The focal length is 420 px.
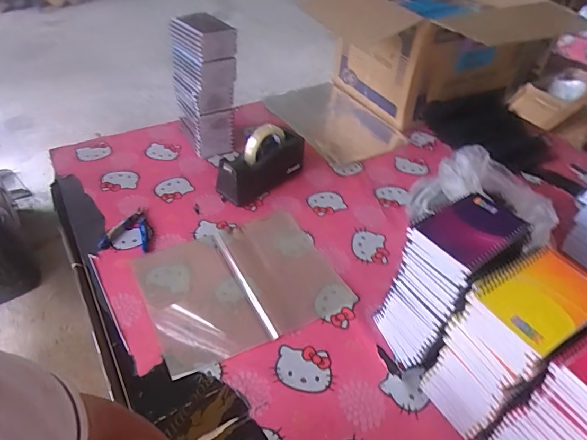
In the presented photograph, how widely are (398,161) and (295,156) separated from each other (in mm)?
276

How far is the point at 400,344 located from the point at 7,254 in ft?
5.262

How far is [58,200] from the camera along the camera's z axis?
36.17 inches

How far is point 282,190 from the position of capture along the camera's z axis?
0.940 m

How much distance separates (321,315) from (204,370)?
0.677 feet

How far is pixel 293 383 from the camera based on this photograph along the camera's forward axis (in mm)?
624

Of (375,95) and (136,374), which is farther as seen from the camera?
(375,95)

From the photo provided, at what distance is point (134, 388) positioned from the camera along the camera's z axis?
0.604m

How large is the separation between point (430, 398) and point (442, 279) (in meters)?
0.199

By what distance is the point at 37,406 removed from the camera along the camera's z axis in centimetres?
28.8

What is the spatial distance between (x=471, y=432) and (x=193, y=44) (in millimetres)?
852

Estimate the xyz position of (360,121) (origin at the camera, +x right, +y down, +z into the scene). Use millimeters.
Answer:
(203, -300, 1286)

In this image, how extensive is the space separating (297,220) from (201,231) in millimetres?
200

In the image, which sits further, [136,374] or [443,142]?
[443,142]

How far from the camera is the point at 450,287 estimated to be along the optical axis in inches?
20.73

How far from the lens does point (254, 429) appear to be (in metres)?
0.570

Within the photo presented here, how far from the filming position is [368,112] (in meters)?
1.270

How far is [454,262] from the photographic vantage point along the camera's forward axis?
49.9 cm

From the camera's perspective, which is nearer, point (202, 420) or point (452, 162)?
point (202, 420)

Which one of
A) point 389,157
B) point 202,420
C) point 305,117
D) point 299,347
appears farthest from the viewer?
point 305,117

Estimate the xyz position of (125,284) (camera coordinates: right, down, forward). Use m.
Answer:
(-0.292, 0.112, 0.732)

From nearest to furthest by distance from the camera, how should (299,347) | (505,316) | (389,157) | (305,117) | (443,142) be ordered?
(505,316), (299,347), (389,157), (443,142), (305,117)

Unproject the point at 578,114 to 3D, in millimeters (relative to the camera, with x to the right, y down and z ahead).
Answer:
(1531, -567, 2316)
